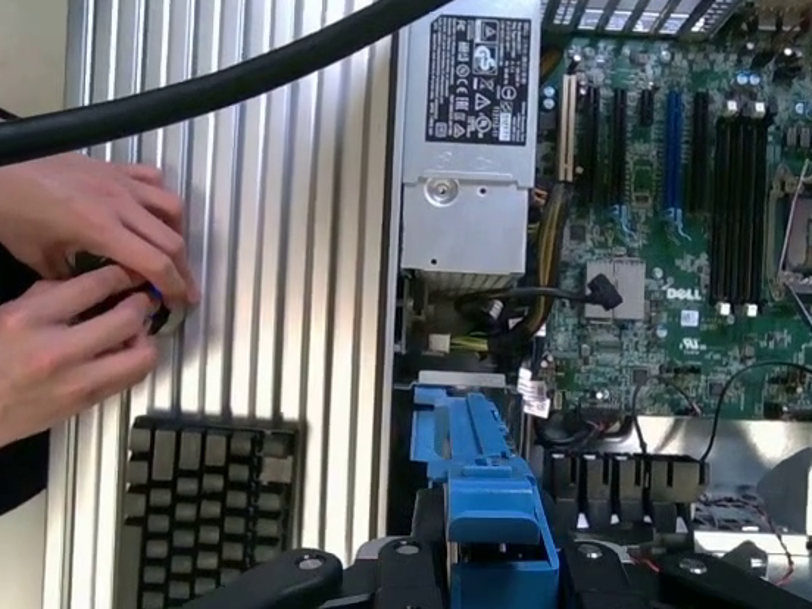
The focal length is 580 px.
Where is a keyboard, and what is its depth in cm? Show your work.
Location: (205, 505)
Opposite edges: (124, 518), (290, 527)
Size in the image = √((290 - 124)² + (527 - 518)²) = 166 px
True size ≈ 12.4 cm
Depth = focal length × true size / size in the image = 580 × 12.4 / 166 = 43.3 cm
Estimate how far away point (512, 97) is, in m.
0.289
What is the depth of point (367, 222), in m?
0.462
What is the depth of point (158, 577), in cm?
42.7
